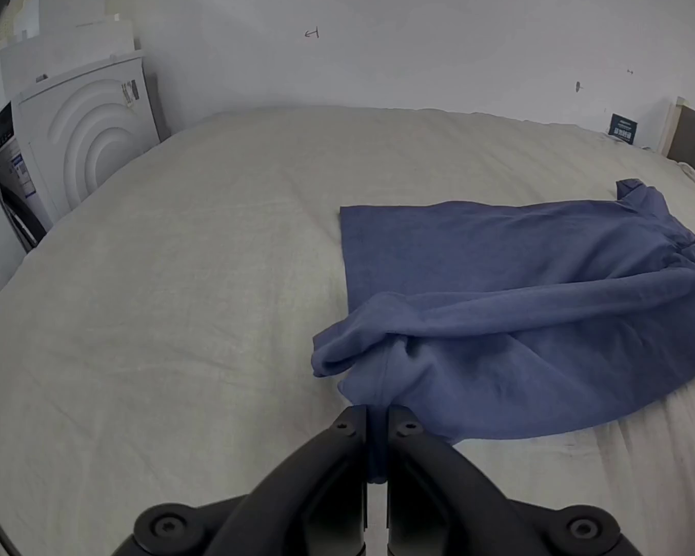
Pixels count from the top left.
Question: For this photo, is the spot at pixel x=165, y=180 or the spot at pixel x=351, y=283 closer to the camera?
Answer: The spot at pixel x=351, y=283.

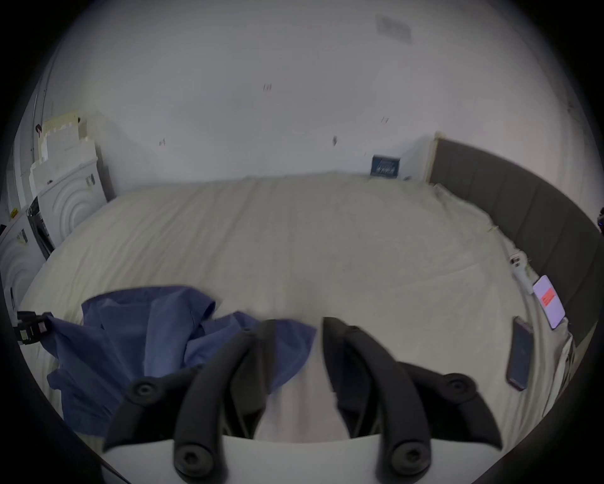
Question: For this photo, is the spot at pixel x=251, y=170 or the spot at pixel x=287, y=354 closer to the camera?
Answer: The spot at pixel x=287, y=354.

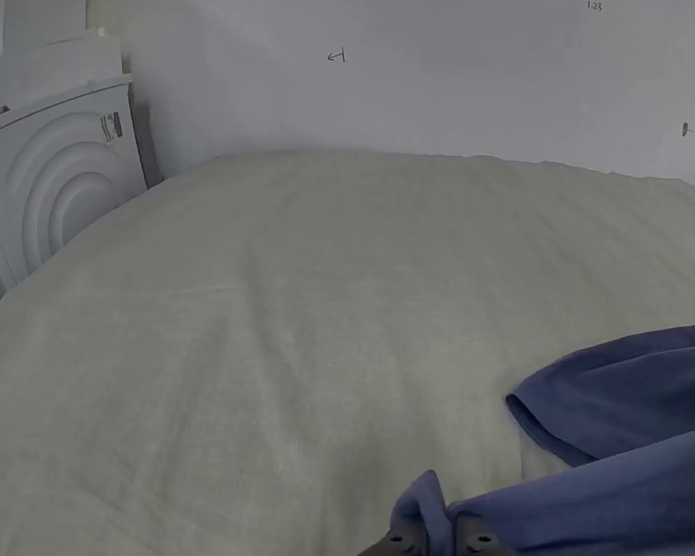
Question: For this photo, is the spot at pixel x=185, y=99 or the spot at pixel x=315, y=346 closer to the camera?
Answer: The spot at pixel x=315, y=346.

